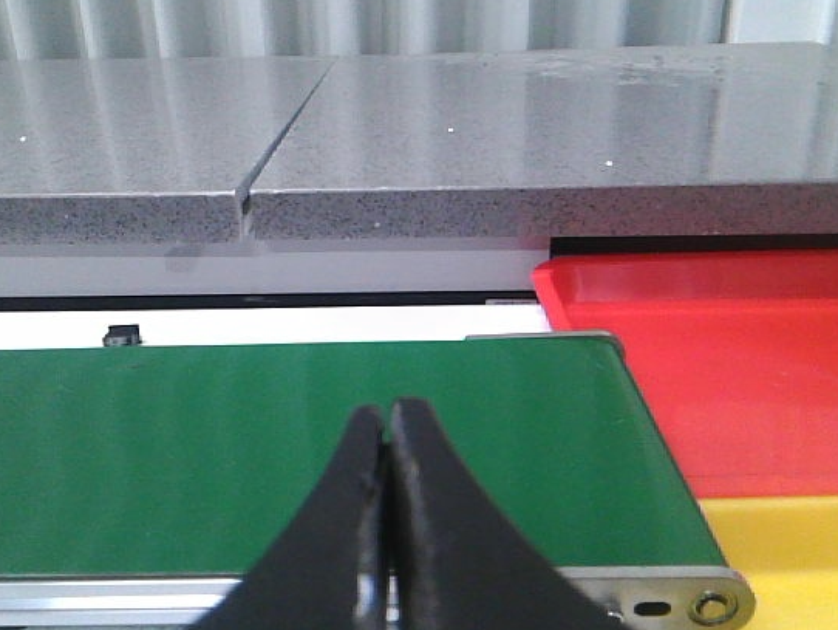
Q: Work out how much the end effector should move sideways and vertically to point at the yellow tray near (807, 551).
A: 6.8in right and 6.1in down should do it.
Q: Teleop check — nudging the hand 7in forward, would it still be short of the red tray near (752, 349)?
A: Yes
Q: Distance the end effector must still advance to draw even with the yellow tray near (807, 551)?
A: The yellow tray near (807, 551) is 6.0in ahead.
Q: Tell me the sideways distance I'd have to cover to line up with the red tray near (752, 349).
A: 9.1in right or so.
